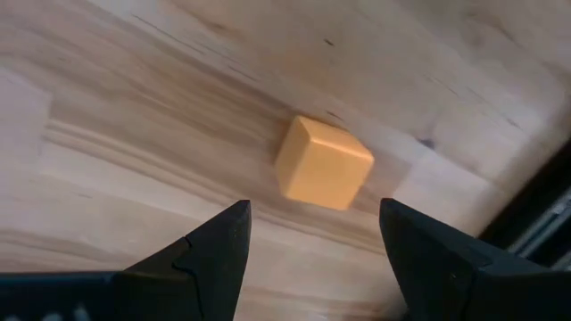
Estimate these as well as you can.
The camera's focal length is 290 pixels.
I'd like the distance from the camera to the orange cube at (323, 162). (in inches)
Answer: About 4.6 inches from the camera.
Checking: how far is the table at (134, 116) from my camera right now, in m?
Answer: 0.127 metres or so.
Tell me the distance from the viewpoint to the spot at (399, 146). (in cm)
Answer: Close to 15.9 centimetres.
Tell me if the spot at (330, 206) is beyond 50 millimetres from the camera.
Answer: yes
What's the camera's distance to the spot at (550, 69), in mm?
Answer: 155 millimetres from the camera.
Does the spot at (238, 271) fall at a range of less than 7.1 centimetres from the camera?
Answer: no
